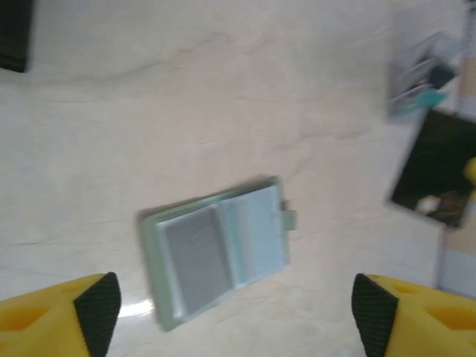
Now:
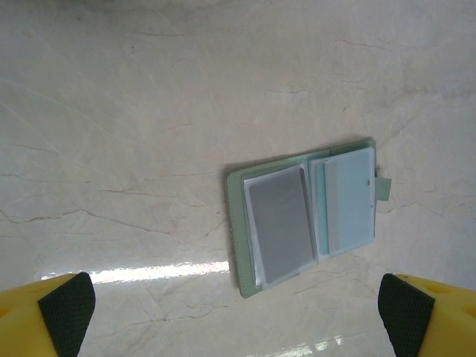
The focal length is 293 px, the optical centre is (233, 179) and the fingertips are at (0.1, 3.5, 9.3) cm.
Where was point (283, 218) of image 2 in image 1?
[199, 254]
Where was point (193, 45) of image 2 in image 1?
[104, 109]
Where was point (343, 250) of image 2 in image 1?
[258, 277]
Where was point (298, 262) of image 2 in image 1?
[216, 293]
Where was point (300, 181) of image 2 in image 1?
[212, 219]
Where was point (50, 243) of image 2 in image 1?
out of view
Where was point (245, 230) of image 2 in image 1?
[162, 269]
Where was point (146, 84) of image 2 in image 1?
[58, 144]
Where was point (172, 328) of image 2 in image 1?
out of view
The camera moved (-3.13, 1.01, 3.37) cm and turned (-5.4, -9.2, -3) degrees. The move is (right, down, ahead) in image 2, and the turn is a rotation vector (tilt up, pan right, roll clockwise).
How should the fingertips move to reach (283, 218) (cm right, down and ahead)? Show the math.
In image 1: (199, 254)
Lens distortion: small
Without the rotation = (199, 254) rotated by (5.4, 9.2, 3) degrees = (243, 224)
Shift in x = 243 - 283 = -40 px
Pixels from centre = 243 - 233 = 10 px
Depth = (focal length * move right - pixels from centre * move ahead) / shift = (293 * (-3.13) - 10 * 3.37) / (-40) = (-917.09 - 33.7) / (-40) = -950.79 / (-40) = 23.8 cm
Right of the camera = (x - centre x) * depth / focal length = (283 - 233) * 23.8 / 293 = 4.1 cm
Down from the camera = (y - centre y) * depth / focal length = (218 - 179) * 23.8 / 293 = 3.2 cm
From the fingertips = (right, down, depth) - fingertips = (4.1, 3.2, 23.8) - (0.1, 3.5, 9.3) = (4.0, -0.3, 14.5) cm
Would closing now pinch that exact spot? no
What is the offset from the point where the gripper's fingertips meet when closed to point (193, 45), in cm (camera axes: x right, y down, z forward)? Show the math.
In image 1: (104, 109)
Lens distortion: small
Without the rotation = (104, 109) rotated by (5.4, 9.2, 3) degrees = (159, 78)
Shift in x = 159 - 193 = -34 px
Pixels from centre = 159 - 233 = -74 px
Depth = (focal length * move right - pixels from centre * move ahead) / shift = (293 * (-3.13) - (-74) * 3.37) / (-34) = (-917.09 - (-249.38)) / (-34) = -667.71 / (-34) = 19.6 cm
Right of the camera = (x - centre x) * depth / focal length = (193 - 233) * 19.6 / 293 = -2.7 cm
Down from the camera = (y - centre y) * depth / focal length = (45 - 179) * 19.6 / 293 = -9.0 cm
From the fingertips = (right, down, depth) - fingertips = (-2.7, -9.0, 19.6) - (0.1, 3.5, 9.3) = (-2.8, -12.5, 10.3) cm
Would closing now pinch that exact spot? no
